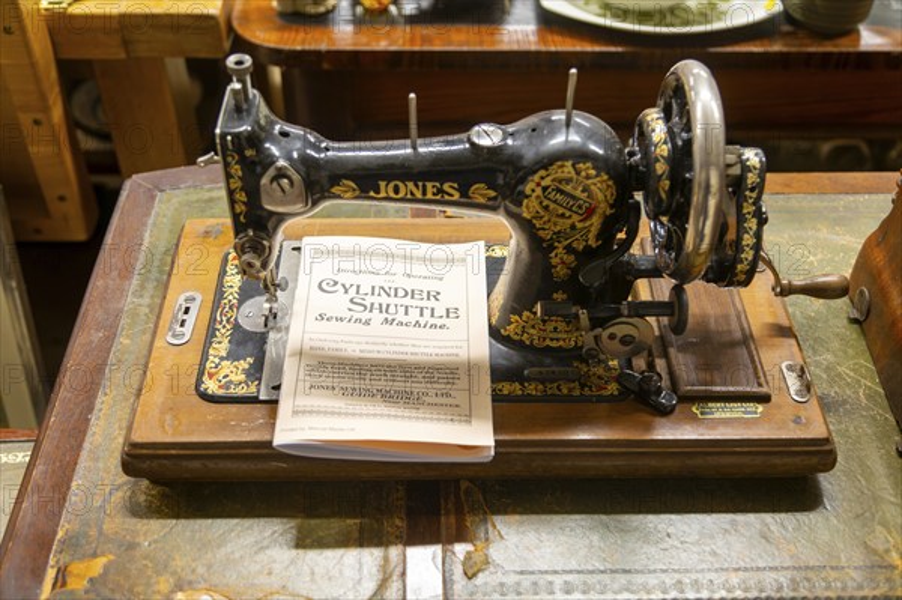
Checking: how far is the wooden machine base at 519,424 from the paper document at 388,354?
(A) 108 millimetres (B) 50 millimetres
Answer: A
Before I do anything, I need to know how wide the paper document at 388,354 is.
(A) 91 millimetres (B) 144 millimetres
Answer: B
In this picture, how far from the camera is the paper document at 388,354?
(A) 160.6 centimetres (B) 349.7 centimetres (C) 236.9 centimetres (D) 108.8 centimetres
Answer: D
